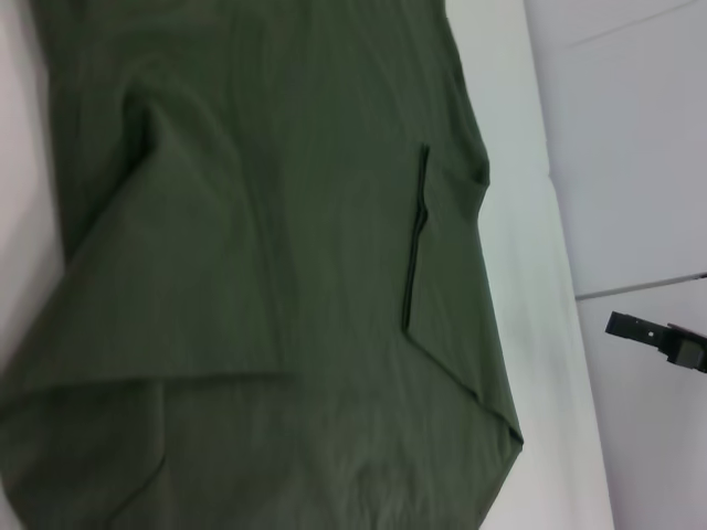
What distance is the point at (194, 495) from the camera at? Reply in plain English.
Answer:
The distance between the lens and the point at (194, 495) is 0.267 m.
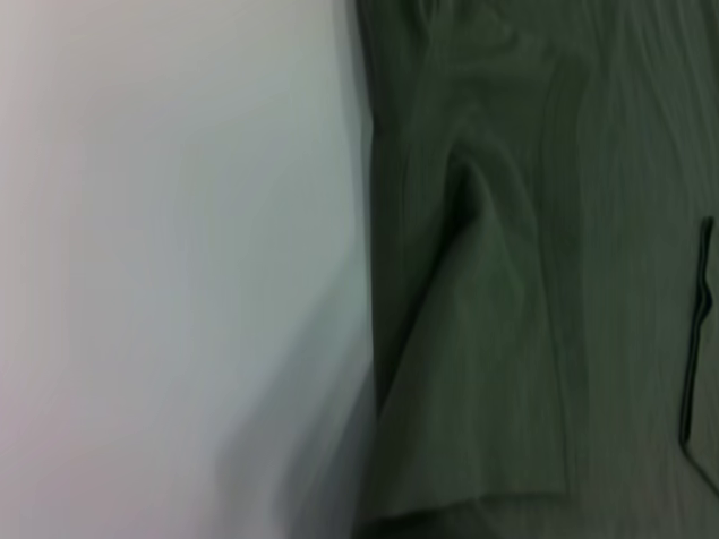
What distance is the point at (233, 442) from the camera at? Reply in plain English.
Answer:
The distance between the lens and the point at (233, 442) is 0.165 m.
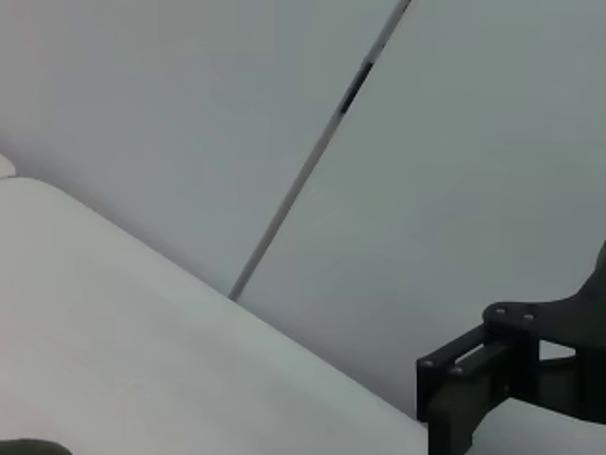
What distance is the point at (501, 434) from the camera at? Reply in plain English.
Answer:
The distance between the lens and the point at (501, 434) is 0.813 m.
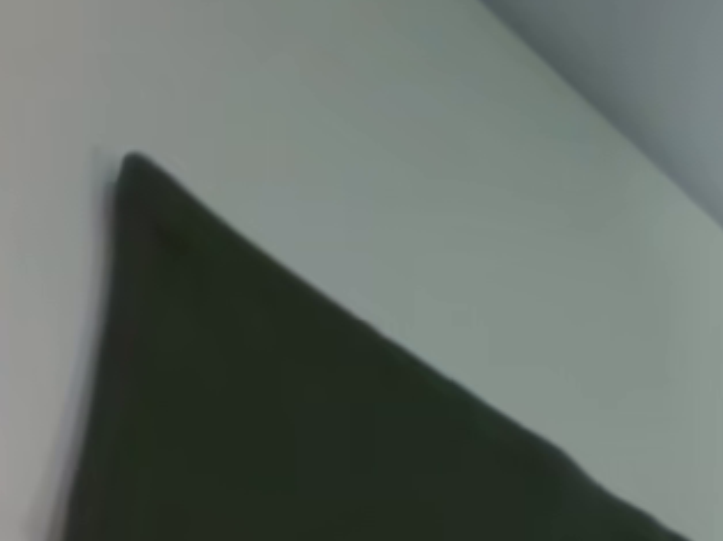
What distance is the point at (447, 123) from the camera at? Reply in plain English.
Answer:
The distance between the lens and the point at (447, 123) is 0.647 m.
